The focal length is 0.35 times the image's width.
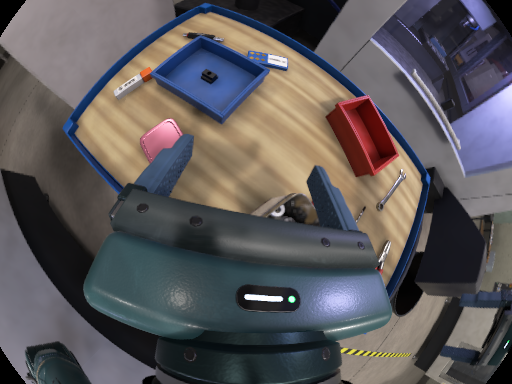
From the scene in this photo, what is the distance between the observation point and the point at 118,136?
271 mm

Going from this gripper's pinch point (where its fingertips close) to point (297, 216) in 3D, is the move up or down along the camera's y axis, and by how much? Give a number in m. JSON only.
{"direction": "down", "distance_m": 0.067}

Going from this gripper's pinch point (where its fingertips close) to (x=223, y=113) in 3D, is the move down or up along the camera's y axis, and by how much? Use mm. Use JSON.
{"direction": "up", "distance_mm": 100}

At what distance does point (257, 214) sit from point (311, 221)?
7.6cm

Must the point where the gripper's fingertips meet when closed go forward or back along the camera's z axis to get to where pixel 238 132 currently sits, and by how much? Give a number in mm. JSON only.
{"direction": "forward", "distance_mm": 165}

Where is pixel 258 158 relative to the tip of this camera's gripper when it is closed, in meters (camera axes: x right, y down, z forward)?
(0.006, -0.032, 0.167)

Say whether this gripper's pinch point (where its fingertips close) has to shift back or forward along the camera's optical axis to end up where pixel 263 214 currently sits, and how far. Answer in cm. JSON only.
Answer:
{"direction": "forward", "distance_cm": 6.4}

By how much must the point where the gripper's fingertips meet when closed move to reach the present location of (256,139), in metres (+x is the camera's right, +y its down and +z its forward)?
(0.003, -0.068, 0.170)

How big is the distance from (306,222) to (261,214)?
7.8cm

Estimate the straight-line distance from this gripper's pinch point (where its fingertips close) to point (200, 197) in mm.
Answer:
174

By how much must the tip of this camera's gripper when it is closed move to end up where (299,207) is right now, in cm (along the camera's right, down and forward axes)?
(6.3, 5.0, 9.8)

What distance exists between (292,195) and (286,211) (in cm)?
11.0

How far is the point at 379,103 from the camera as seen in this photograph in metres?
0.593

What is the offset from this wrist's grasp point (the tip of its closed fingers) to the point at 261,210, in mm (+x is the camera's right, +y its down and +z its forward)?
(9, 54, 105)

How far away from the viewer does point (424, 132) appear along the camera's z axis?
0.518 m

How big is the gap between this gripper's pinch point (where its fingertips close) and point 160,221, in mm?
107

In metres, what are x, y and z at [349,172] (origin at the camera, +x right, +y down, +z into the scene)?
(0.201, -0.042, 0.352)

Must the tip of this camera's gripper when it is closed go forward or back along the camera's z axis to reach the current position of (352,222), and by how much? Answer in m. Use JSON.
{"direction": "back", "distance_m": 0.048}

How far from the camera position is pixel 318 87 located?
0.360 metres

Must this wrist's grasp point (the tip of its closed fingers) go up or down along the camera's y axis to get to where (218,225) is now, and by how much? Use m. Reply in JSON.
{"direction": "down", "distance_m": 0.039}
